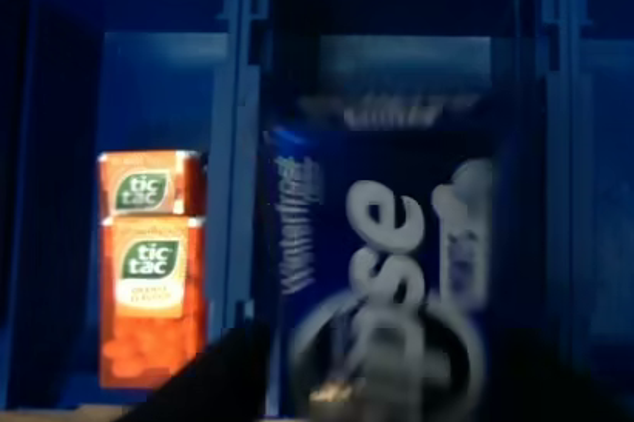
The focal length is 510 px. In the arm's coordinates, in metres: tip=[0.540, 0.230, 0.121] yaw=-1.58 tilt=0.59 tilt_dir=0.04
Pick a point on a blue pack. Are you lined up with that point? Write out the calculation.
Blue pack: pixel (394, 287)
Where the gripper would land: (392, 321)
Gap right in the image ≈ 0.001 m
Gap up in the image ≈ 0.008 m
Image right, in the arm's axes = (cos(yaw), sin(yaw)) = (cos(-1.58), sin(-1.58)) = (-0.009, -1.000)
Image up, in the arm's axes = (-sin(yaw), cos(yaw)) = (1.000, -0.009)
Move = gap right × image right + gap up × image up = 0.001 × (-0.009, -1.000) + 0.008 × (1.000, -0.009) = (0.008, -0.001) m
Target = tip + move = (0.540, 0.230) + (0.008, -0.001) = (0.548, 0.229) m
Length of the move = √(0.008² + (-0.001)²) = 0.008 m
Lined up (within 0.02 m)? 0.008 < 0.02, so yes
